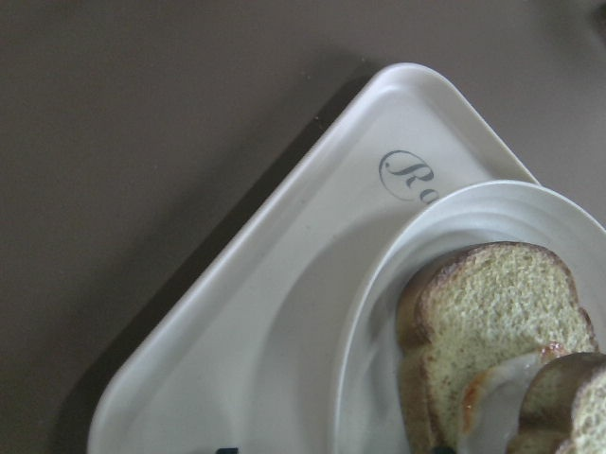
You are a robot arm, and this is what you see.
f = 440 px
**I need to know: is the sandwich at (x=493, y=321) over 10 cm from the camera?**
Yes.

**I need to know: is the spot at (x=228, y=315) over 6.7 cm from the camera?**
Yes.

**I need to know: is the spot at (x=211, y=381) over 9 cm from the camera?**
Yes.

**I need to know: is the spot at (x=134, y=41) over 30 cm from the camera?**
No.

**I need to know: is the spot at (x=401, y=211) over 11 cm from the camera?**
Yes.

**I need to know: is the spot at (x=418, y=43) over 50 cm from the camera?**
No.

